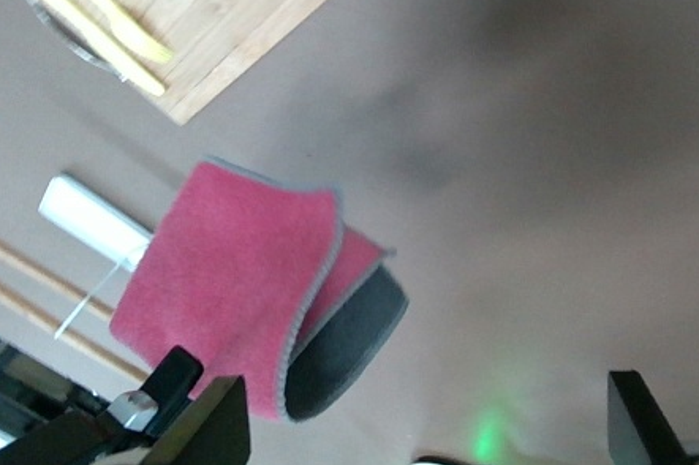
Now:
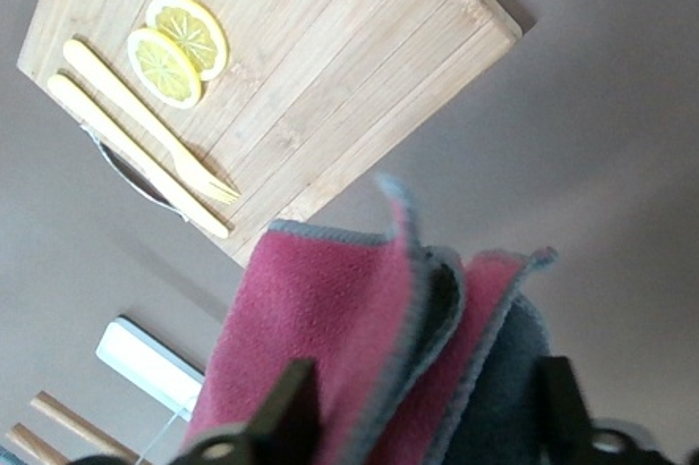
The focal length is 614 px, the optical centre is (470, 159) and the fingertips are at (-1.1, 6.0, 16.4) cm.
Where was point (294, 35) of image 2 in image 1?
out of view
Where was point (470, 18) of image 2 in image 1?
out of view
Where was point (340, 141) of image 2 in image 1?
[263, 7]
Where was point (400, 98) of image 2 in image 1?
out of view
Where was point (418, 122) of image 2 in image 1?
out of view
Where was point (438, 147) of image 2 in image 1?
[348, 16]
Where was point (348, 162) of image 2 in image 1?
[271, 26]
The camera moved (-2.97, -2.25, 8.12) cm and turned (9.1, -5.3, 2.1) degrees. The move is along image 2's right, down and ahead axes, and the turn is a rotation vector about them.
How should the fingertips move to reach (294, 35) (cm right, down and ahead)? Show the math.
Match in image 1: out of view, so can't triangulate
Depth ≈ 36.1 cm
Right of the camera = (x − centre x) × depth ÷ focal length = (294 − 470) × 36.1 ÷ 614 = -10.3 cm
Down from the camera = (y − centre y) × depth ÷ focal length = (35 − 159) × 36.1 ÷ 614 = -7.3 cm
Offset = (right, down, depth) − fingertips = (-10.3, -7.3, 36.1) − (-1.1, 6.0, 16.4) = (-9.2, -13.3, 19.7) cm
If I closed now, would that point be between the fingertips? no
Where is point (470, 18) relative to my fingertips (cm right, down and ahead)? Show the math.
Match in image 1: out of view, so can't triangulate
Depth ≈ 32.0 cm
Right of the camera = (x − centre x) × depth ÷ focal length = (470 − 470) × 32.0 ÷ 614 = 0.0 cm
Down from the camera = (y − centre y) × depth ÷ focal length = (18 − 159) × 32.0 ÷ 614 = -7.3 cm
Offset = (right, down, depth) − fingertips = (0.0, -7.3, 32.0) − (-1.1, 6.0, 16.4) = (1.1, -13.3, 15.6) cm
If I closed now, would that point be between the fingertips? no
